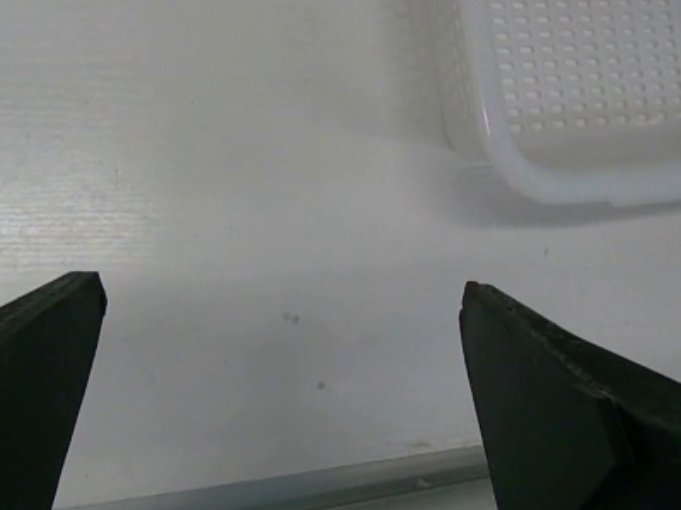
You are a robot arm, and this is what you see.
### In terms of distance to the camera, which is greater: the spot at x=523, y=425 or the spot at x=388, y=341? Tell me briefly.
That would be the spot at x=388, y=341.

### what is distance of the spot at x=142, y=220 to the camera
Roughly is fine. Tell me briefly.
Somewhere near 34 cm.

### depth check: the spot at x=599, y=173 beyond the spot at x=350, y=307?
no

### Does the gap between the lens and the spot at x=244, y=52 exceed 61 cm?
no

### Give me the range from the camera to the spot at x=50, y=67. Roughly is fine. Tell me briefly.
Somewhere near 32 cm.

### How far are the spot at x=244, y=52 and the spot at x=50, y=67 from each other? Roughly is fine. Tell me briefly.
They're about 10 cm apart.

